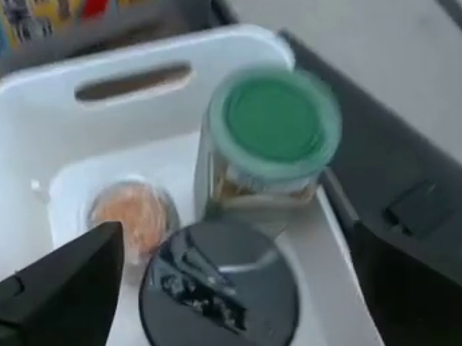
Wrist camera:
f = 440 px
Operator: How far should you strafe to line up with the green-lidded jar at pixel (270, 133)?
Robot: 15 mm right
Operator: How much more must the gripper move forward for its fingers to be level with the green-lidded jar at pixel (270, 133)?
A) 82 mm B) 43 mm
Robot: B
